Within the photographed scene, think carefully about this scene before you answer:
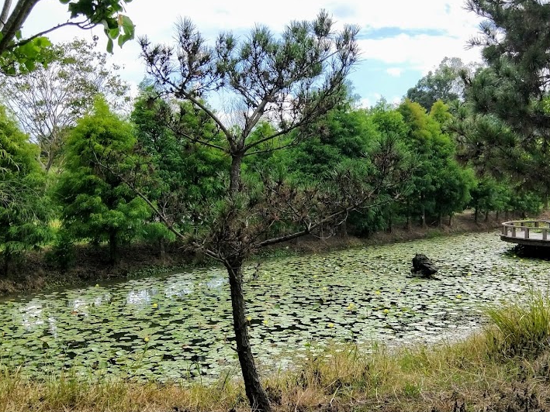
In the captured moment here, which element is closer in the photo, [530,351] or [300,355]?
[530,351]

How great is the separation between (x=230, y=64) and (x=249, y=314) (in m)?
4.57

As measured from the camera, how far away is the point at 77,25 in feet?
4.64

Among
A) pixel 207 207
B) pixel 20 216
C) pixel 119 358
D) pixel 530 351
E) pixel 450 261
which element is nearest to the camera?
pixel 207 207

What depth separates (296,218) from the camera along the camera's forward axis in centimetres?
257

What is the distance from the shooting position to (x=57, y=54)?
1463 cm

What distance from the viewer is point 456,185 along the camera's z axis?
18482 millimetres

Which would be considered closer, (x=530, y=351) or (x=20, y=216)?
(x=530, y=351)

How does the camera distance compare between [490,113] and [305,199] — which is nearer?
[305,199]

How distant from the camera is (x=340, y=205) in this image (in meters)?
2.68

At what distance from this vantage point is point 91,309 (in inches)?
297

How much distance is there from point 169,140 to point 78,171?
257 cm

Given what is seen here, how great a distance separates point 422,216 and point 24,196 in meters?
15.1

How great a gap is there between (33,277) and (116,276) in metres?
1.76

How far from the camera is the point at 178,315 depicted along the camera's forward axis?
690 centimetres

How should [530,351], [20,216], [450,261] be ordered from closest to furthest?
[530,351]
[20,216]
[450,261]

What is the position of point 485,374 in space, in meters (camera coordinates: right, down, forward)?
(1.48, 1.19, 3.11)

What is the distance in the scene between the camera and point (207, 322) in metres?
6.43

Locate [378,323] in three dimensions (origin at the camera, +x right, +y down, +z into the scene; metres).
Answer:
(1.43, 1.63, 6.21)

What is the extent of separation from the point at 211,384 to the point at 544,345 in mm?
2871

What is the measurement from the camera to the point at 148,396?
10.7 feet

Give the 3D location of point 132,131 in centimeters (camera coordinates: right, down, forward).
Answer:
(-356, -188, 1156)

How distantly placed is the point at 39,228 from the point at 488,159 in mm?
9099
